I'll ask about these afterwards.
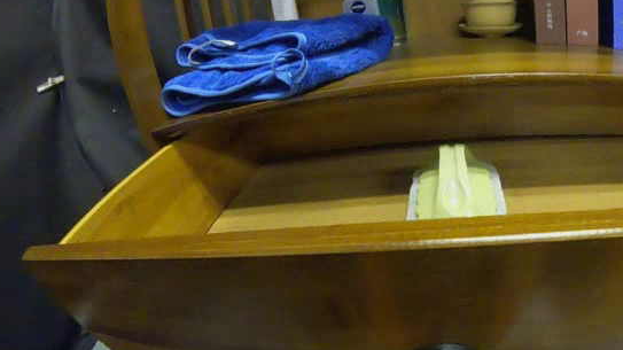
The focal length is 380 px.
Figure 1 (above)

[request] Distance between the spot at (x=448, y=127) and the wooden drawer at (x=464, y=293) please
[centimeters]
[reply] 30.8 cm
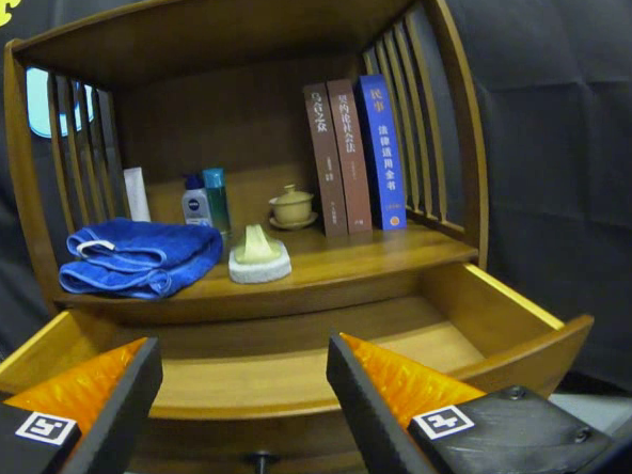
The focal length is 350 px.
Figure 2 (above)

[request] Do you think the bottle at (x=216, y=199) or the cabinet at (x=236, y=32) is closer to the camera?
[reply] the cabinet
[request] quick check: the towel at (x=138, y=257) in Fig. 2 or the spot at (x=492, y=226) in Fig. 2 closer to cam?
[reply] the towel at (x=138, y=257) in Fig. 2
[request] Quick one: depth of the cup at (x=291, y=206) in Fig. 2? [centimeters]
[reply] 59.5 cm
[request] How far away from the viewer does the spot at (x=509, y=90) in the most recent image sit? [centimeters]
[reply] 75.8 cm
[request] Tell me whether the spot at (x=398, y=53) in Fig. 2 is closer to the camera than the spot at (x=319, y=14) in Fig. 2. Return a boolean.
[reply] false
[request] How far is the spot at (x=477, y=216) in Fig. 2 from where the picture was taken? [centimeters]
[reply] 37.8 cm
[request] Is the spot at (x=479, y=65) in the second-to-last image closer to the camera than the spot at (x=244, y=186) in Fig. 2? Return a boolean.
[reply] true
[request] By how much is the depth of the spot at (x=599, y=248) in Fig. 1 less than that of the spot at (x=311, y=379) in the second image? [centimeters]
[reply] 28.8 cm
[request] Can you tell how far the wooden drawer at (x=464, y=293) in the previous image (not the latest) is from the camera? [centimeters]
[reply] 9.9 cm
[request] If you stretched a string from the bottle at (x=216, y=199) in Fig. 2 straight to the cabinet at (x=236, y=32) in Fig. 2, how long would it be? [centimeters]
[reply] 32.8 cm
